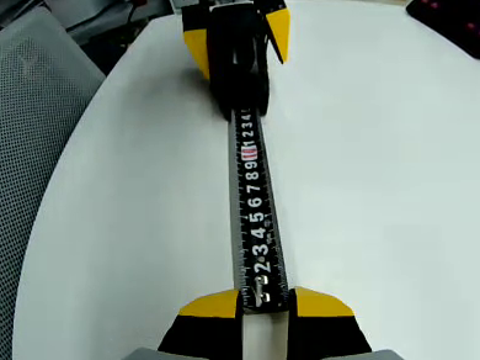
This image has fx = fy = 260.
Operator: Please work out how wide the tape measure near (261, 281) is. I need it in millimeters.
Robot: Approximately 25 mm.
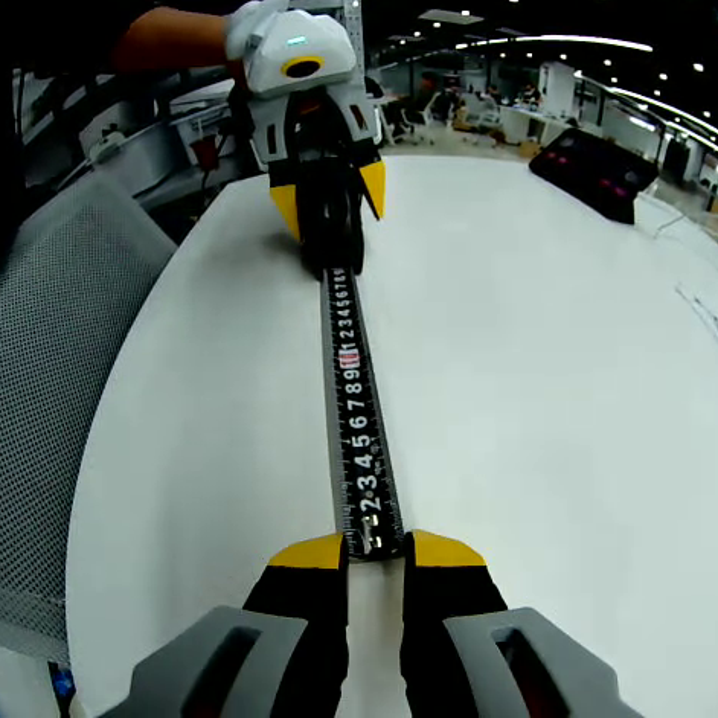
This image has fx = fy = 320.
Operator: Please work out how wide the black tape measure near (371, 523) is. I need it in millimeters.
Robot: Approximately 24 mm.
